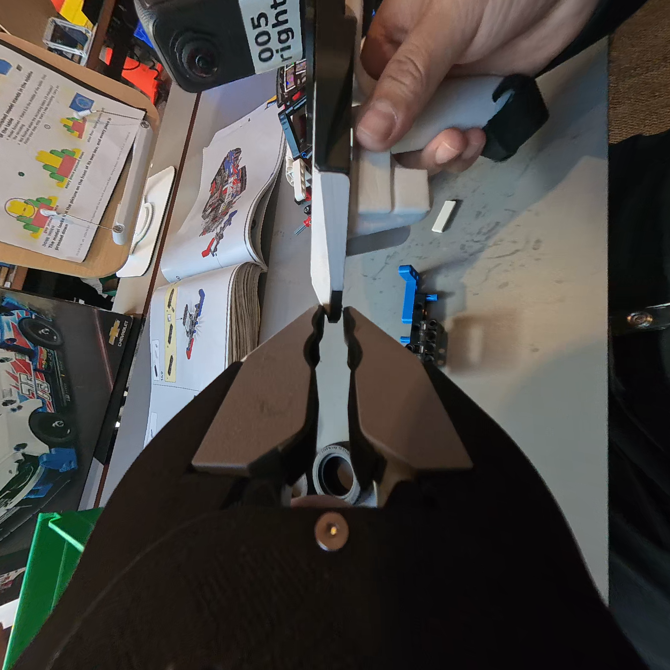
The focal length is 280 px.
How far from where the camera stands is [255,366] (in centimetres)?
9.3

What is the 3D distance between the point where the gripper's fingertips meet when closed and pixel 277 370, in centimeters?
6.9

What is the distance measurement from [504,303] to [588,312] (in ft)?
0.133

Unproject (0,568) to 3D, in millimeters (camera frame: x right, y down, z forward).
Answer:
(-487, 339, 409)

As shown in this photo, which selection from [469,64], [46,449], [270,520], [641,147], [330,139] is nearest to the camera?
[270,520]

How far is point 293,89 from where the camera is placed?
0.791ft

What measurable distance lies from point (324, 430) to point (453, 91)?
236mm

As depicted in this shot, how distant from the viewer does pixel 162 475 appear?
0.062 metres

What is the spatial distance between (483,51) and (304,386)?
0.164 m

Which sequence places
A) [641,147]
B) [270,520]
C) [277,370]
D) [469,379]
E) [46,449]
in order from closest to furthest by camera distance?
1. [270,520]
2. [277,370]
3. [469,379]
4. [641,147]
5. [46,449]

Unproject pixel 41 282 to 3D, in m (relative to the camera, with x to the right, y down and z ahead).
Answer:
(-1.502, -0.268, 1.436)

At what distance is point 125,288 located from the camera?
572mm

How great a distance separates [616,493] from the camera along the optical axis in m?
0.214

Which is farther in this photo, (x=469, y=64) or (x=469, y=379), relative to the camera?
(x=469, y=379)

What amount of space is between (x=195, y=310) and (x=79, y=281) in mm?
2047

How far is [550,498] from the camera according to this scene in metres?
0.058

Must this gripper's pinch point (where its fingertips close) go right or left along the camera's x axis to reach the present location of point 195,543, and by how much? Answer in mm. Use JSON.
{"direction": "left", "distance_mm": 24}

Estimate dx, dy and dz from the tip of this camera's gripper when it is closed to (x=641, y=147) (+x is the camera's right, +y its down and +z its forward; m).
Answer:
(0.224, -0.122, 0.053)

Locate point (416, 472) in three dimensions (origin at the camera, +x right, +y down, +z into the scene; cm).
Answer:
(1.8, 3.1, 6.3)

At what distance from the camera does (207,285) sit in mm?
310

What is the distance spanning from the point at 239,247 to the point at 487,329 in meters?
0.261

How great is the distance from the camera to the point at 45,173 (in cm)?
40.6

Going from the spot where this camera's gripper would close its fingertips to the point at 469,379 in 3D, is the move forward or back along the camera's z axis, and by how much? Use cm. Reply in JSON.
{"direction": "forward", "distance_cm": 3.1}

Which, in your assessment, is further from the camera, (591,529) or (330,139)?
(591,529)

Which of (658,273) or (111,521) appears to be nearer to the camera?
(111,521)

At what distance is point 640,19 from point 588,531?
127.9 cm

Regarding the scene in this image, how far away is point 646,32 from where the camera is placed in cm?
71.8
